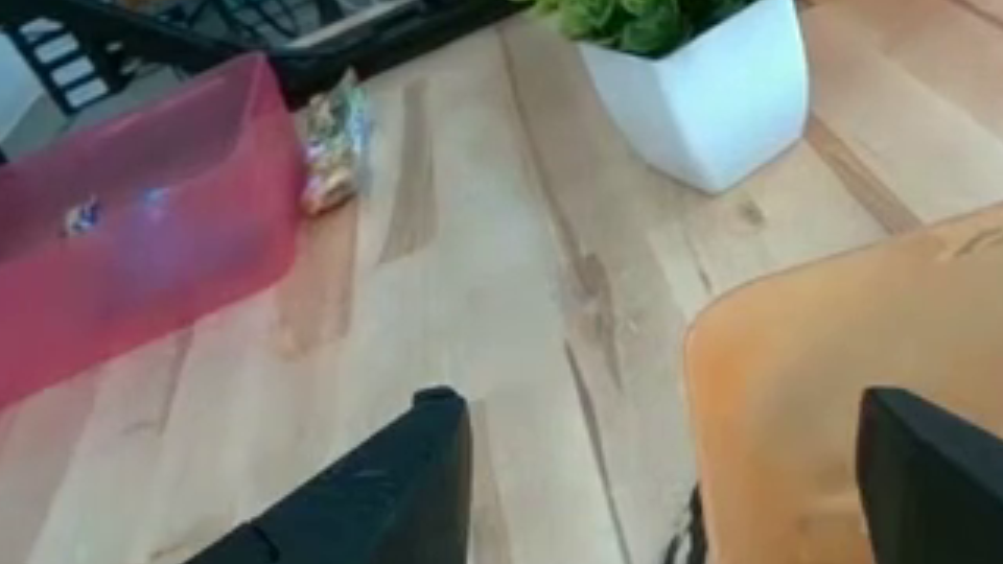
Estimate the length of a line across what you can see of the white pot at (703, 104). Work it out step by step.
Physical span ~ 7.8 cm
Edge pixels: (619, 127), (806, 74)
Span in pixels = sqrt((806 - 619)**2 + (127 - 74)**2) = 194 px
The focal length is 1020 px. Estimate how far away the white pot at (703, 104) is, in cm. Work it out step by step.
Depth = focal length * physical span / span in pixels = 1020 * 7.8 / 194 = 41.0 cm
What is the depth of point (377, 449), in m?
0.091
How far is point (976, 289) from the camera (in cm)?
23.1
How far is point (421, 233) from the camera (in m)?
0.488
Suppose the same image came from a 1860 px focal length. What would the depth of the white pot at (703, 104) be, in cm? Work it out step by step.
Depth = focal length * physical span / span in pixels = 1860 * 7.8 / 194 = 74.8 cm
